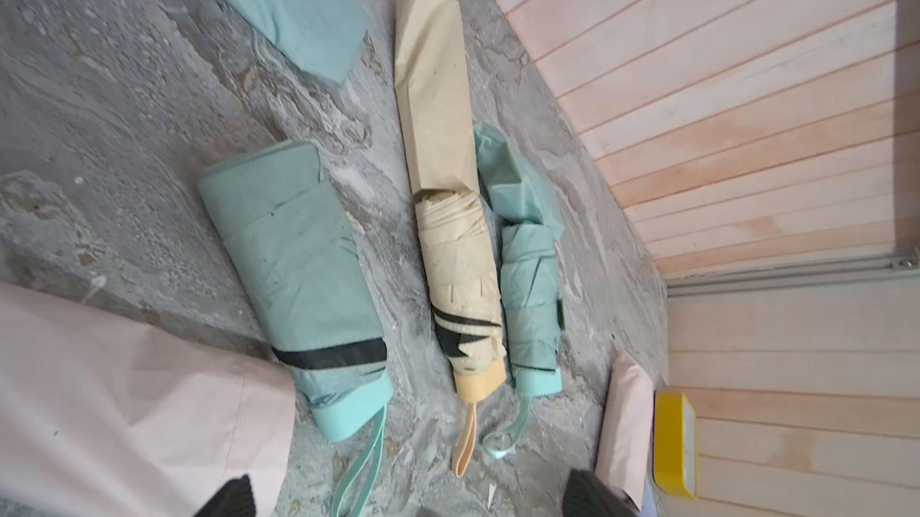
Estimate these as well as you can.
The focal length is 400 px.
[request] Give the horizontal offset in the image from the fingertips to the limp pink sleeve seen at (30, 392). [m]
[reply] Left: 0.126 metres.
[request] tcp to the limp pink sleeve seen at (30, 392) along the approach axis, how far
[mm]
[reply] 39 millimetres.
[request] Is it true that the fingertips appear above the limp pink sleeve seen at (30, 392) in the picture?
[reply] No.
